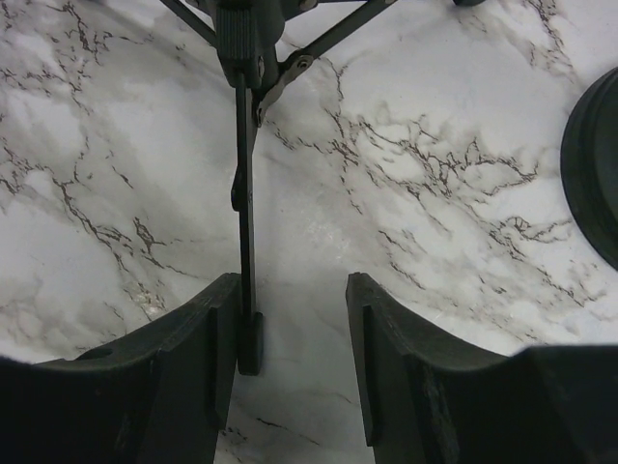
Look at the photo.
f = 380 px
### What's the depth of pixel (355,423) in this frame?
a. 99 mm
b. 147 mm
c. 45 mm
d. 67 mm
b

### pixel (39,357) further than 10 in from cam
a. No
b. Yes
a

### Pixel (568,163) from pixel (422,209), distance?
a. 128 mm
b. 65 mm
b

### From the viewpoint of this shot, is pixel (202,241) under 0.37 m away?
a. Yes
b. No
a

